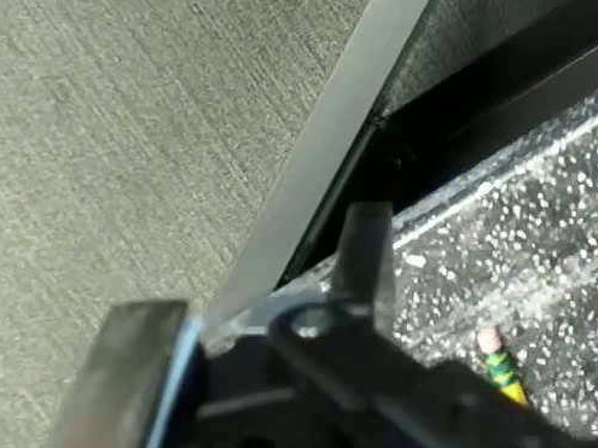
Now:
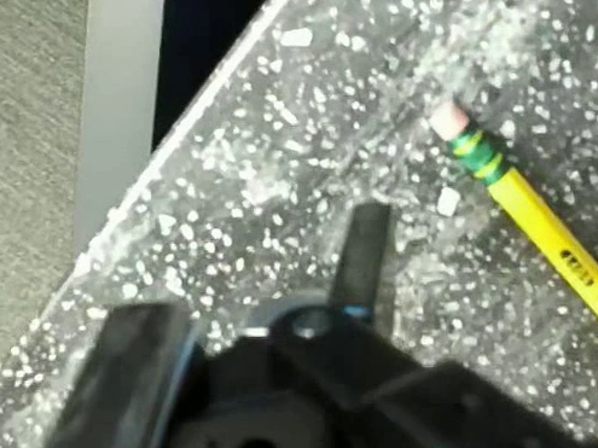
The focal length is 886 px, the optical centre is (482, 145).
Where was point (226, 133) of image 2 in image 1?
hidden
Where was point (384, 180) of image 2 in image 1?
hidden
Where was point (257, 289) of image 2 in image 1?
hidden
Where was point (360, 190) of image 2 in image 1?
hidden
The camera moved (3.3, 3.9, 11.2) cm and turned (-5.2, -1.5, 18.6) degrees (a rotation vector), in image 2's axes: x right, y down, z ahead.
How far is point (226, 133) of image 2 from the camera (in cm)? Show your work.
In image 1: hidden, so can't triangulate
Depth by eye ≈ 18.8 cm
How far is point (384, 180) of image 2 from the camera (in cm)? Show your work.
In image 1: hidden, so can't triangulate
Depth by eye ≈ 19.2 cm
